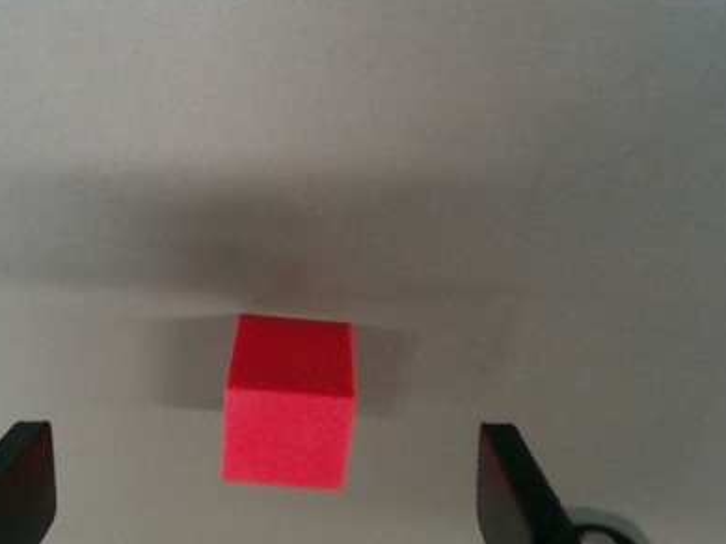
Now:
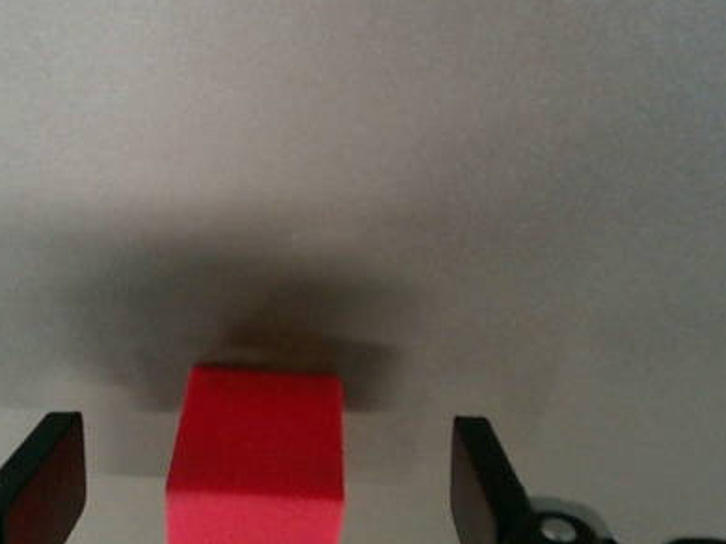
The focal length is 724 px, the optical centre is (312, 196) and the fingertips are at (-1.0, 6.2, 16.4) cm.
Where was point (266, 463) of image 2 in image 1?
[295, 373]
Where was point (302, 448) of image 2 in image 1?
[320, 365]
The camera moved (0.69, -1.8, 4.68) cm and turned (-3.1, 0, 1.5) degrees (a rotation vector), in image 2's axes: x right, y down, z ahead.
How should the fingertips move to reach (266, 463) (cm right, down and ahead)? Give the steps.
Match in image 1: (295, 373)
Lens distortion: small
Corrected for the turn = (295, 373) rotated by (3.1, 0, -1.5) degrees = (299, 332)
Shift in y = 332 - 463 = -131 px
Pixels from centre = 332 - 196 = 136 px
Depth = (focal length * move down - pixels from centre * move ahead) / shift = (724 * (-1.8) - 136 * 4.68) / (-131) = (-1303.2 - 636.48) / (-131) = -1939.68 / (-131) = 14.8 cm
Right of the camera = (x - centre x) * depth / focal length = (266 - 312) * 14.8 / 724 = -0.9 cm
Down from the camera = (y - centre y) * depth / focal length = (463 - 196) * 14.8 / 724 = 5.5 cm
From the fingertips = (right, down, depth) - fingertips = (-0.9, 5.5, 14.8) - (-1.0, 6.2, 16.4) = (0.1, -0.7, -1.6) cm
Between the fingers? yes
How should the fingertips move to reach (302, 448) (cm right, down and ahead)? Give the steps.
Match in image 1: (320, 365)
Lens distortion: small
Corrected for the turn = (320, 365) rotated by (3.1, 0, -1.5) degrees = (324, 324)
Shift in y = 324 - 448 = -124 px
Pixels from centre = 324 - 196 = 128 px
Depth = (focal length * move down - pixels from centre * move ahead) / shift = (724 * (-1.8) - 128 * 4.68) / (-124) = (-1303.2 - 599.04) / (-124) = -1902.24 / (-124) = 15.3 cm
Right of the camera = (x - centre x) * depth / focal length = (302 - 312) * 15.3 / 724 = -0.2 cm
Down from the camera = (y - centre y) * depth / focal length = (448 - 196) * 15.3 / 724 = 5.3 cm
From the fingertips = (right, down, depth) - fingertips = (-0.2, 5.3, 15.3) - (-1.0, 6.2, 16.4) = (0.8, -0.9, -1.1) cm
Between the fingers? yes
